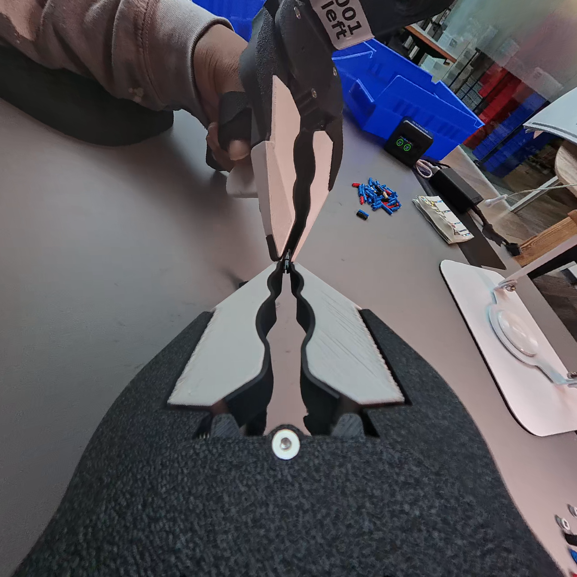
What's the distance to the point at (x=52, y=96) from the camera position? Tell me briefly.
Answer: In this image, the depth of the point at (x=52, y=96) is roughly 20.8 cm.
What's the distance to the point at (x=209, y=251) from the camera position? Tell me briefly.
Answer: In this image, the depth of the point at (x=209, y=251) is roughly 21.1 cm.
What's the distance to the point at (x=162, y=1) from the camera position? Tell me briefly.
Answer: In this image, the depth of the point at (x=162, y=1) is roughly 17.7 cm.
